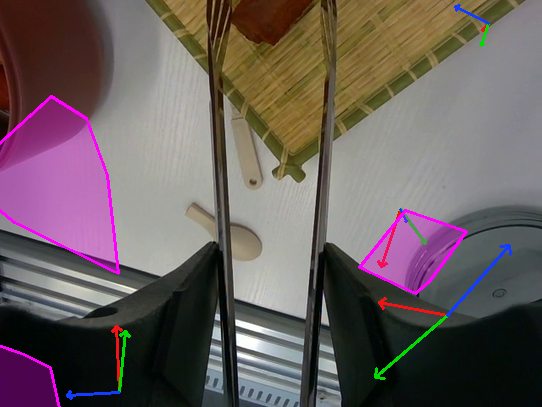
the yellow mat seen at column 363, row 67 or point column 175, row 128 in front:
The yellow mat seen at column 363, row 67
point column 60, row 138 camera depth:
0.23 m
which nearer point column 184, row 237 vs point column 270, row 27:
Point column 270, row 27
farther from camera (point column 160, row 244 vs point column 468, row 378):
Point column 160, row 244
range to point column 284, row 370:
0.37 m
